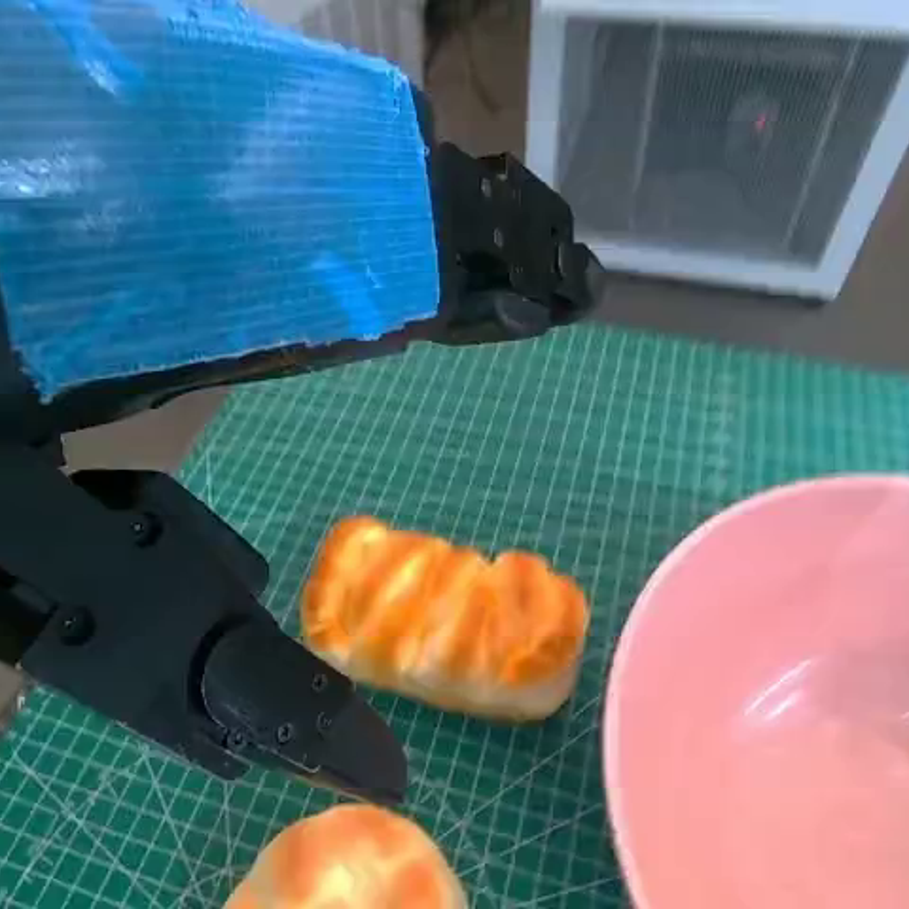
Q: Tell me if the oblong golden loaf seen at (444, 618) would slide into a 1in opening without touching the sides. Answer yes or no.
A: No.
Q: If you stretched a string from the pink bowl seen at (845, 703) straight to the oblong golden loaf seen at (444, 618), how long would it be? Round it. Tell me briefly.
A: Somewhere around 6in.
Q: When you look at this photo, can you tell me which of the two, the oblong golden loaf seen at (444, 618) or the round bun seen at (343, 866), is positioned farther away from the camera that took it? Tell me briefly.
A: Looks like the oblong golden loaf.
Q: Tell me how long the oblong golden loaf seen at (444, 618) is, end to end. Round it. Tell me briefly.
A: About 4in.
